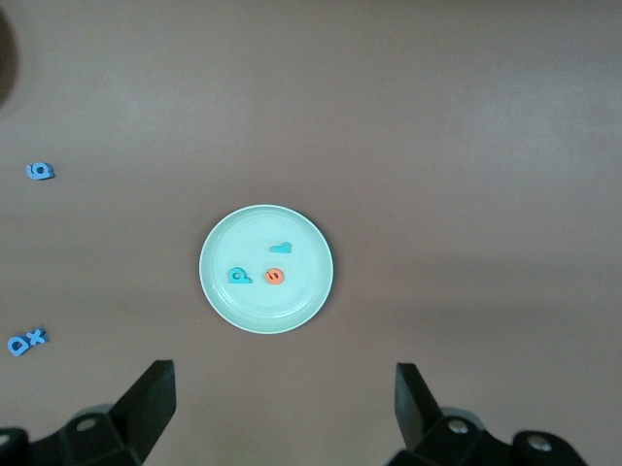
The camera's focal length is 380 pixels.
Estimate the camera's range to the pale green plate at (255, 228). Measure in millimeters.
564

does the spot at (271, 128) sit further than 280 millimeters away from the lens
Yes

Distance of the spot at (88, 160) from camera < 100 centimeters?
Yes

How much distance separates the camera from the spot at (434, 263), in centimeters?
57.6

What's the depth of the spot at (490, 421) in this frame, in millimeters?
619

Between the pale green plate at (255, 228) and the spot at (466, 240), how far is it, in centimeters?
32.1

